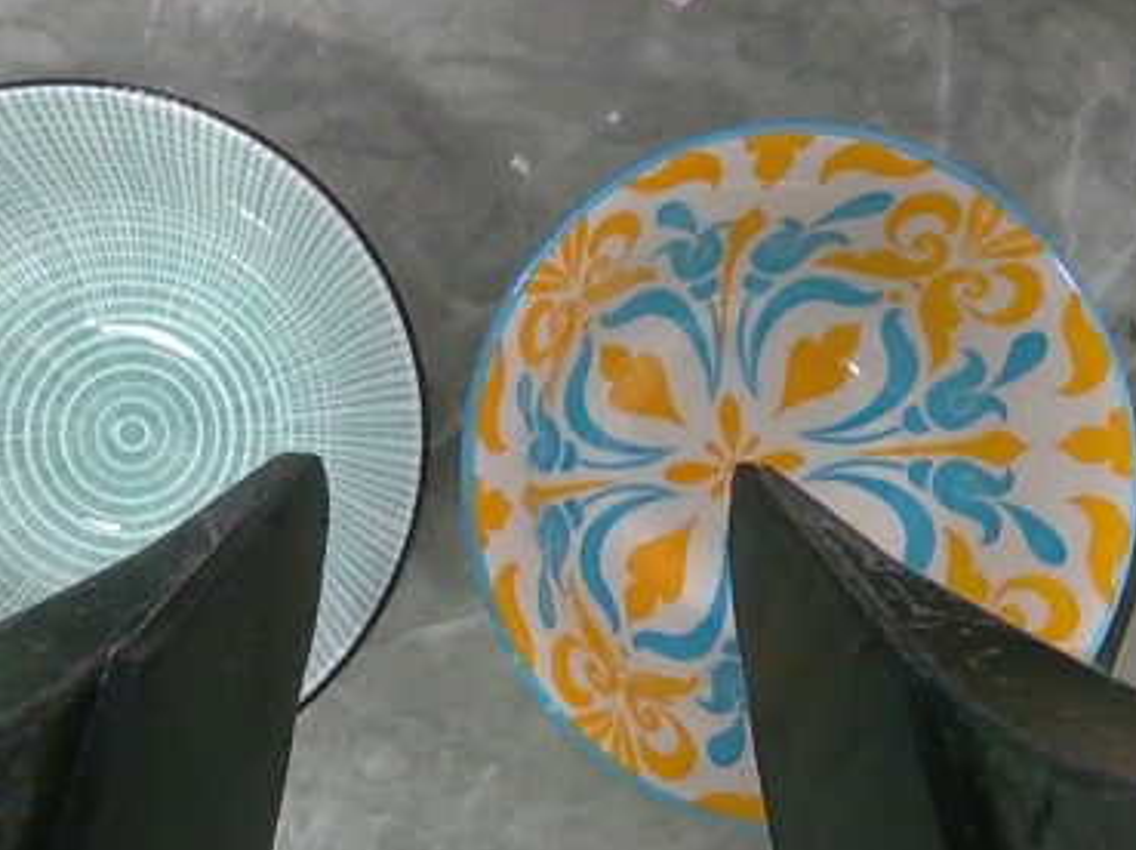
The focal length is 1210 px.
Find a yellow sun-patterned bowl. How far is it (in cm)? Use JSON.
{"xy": [808, 303], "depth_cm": 24.7}
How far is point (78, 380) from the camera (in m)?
0.21
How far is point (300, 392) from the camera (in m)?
0.21
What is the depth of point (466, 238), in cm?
25.4
